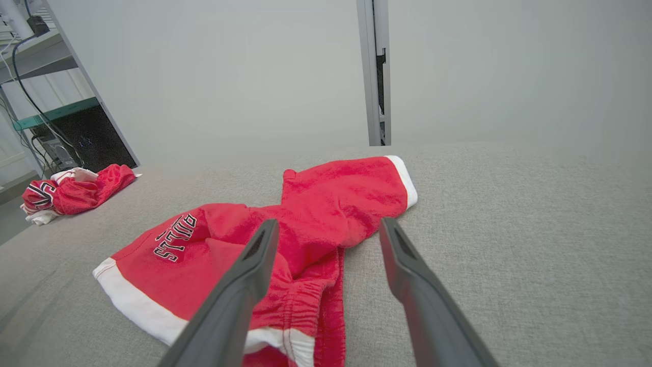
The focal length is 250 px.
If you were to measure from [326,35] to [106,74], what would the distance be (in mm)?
778

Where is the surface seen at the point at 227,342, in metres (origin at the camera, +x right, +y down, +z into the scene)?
(-0.023, 0.039, 0.060)

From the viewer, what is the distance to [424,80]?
639 mm

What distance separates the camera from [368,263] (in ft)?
0.733

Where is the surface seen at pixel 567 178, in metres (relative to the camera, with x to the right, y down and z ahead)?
(0.288, -0.005, 0.290)

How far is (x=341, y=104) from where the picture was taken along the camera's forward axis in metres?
0.721

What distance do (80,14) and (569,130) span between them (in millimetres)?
1432

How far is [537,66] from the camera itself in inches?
21.90

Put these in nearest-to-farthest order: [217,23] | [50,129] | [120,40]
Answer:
[217,23] < [120,40] < [50,129]

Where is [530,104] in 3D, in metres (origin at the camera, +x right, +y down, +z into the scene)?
(0.499, -0.190, 0.599)

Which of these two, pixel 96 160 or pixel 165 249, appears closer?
pixel 165 249

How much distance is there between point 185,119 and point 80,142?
938 mm

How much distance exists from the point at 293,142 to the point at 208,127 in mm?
308

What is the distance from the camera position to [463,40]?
57.3 centimetres

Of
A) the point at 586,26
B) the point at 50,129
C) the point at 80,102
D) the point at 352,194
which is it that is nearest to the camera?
the point at 352,194

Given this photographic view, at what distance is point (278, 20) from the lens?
64.5cm

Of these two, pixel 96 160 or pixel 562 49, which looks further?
pixel 96 160

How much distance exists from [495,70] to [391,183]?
0.520 meters

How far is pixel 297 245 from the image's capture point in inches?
8.03

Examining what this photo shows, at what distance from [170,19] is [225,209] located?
74.6 cm

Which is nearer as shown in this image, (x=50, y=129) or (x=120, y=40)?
(x=120, y=40)

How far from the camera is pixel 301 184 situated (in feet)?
1.034

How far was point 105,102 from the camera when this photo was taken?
0.906m
